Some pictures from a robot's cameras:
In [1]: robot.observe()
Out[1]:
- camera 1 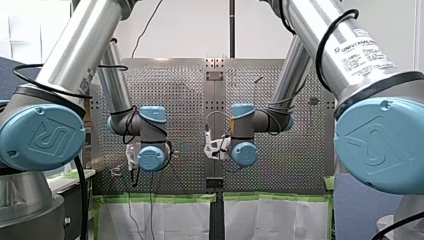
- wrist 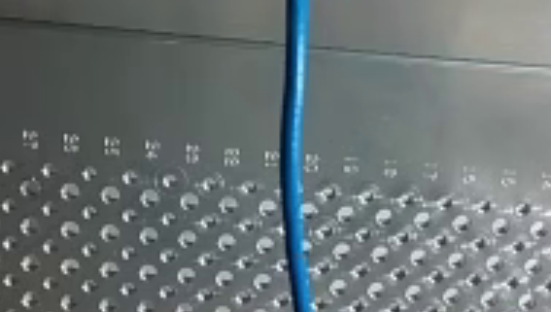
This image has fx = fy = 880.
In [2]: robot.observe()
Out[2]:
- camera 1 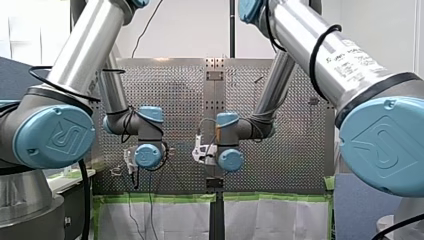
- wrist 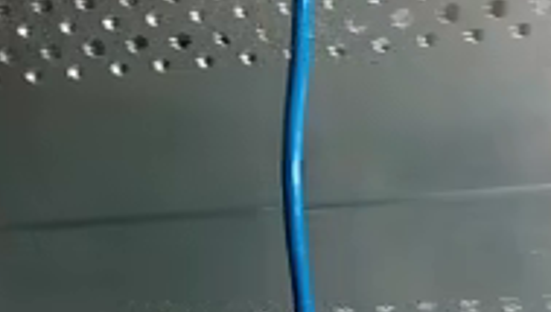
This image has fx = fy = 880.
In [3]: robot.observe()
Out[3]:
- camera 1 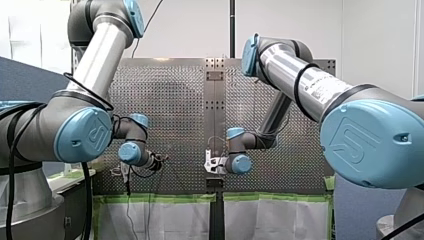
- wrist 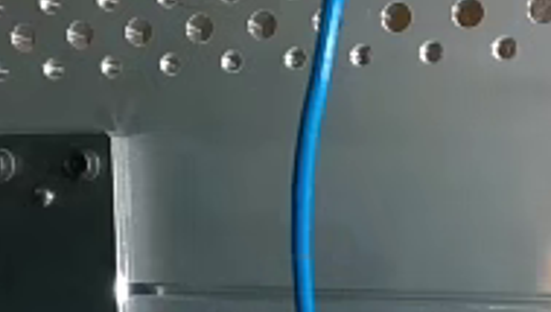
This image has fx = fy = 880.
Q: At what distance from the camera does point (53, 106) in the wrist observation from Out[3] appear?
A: around 28.7 cm
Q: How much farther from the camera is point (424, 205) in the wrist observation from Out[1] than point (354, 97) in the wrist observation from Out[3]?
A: 18.7 cm
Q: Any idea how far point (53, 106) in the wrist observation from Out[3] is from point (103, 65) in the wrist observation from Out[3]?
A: around 2.1 cm
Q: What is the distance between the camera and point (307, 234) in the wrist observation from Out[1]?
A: around 44.9 cm
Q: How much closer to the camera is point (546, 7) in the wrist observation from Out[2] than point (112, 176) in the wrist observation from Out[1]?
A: 6.1 cm
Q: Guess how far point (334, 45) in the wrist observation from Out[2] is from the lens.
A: around 39.8 cm
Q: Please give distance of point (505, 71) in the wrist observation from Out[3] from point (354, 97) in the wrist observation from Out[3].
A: around 4.3 cm
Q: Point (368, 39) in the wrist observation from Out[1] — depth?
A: around 42.9 cm
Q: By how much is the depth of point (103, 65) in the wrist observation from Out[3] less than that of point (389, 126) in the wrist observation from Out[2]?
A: 11.7 cm
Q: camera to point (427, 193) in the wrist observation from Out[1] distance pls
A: around 44.2 cm
